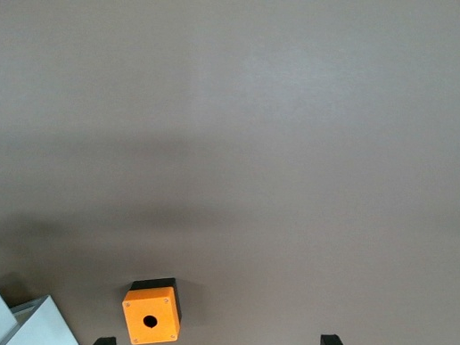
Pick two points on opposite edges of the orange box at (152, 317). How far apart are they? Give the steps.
Real size: about 9.9 cm
Endpoints: (148, 280), (155, 343)
Size in the image = sqrt((155 - 148)^2 + (343 - 280)^2) = 63 px
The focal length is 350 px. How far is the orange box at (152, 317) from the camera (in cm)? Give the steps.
Depth = focal length * real size / size in the image = 350 * 9.9 / 63 = 55.0 cm
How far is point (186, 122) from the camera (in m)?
0.499
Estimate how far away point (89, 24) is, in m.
0.457
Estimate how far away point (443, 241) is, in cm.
56.7
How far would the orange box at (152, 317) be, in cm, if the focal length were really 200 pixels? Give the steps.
Depth = focal length * real size / size in the image = 200 * 9.9 / 63 = 31.4 cm
